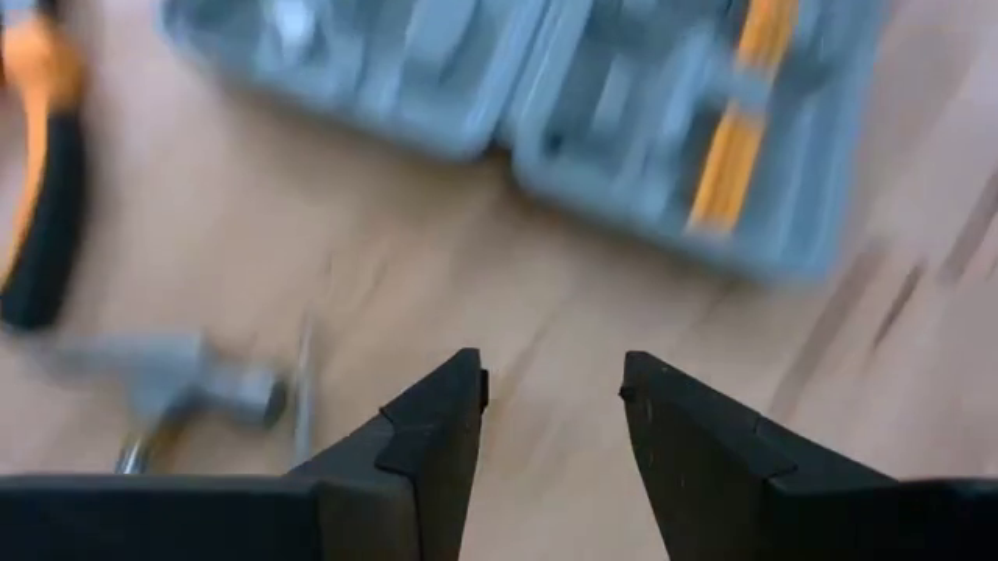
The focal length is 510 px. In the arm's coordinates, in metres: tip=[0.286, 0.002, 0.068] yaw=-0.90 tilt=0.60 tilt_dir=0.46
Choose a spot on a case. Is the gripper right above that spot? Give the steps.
Case: pixel (530, 94)
Where the gripper would land: (503, 388)
Gap right in the image ≈ 0.008 m
Gap up in the image ≈ 0.106 m
Image right, in the arm's axes = (cos(yaw), sin(yaw)) = (cos(-0.90), sin(-0.90)) = (0.622, -0.783)
Image up, in the arm's axes = (-sin(yaw), cos(yaw)) = (0.783, 0.622)
Move = gap right × image right + gap up × image up = 0.008 × (0.622, -0.783) + 0.106 × (0.783, 0.622) = (0.088, 0.060) m
Target = tip + move = (0.286, 0.002) + (0.088, 0.060) = (0.374, 0.062) m
Length of the move = √(0.088² + 0.060²) = 0.107 m
Lined up (within 0.02 m)? 0.107 ≥ 0.02, so no
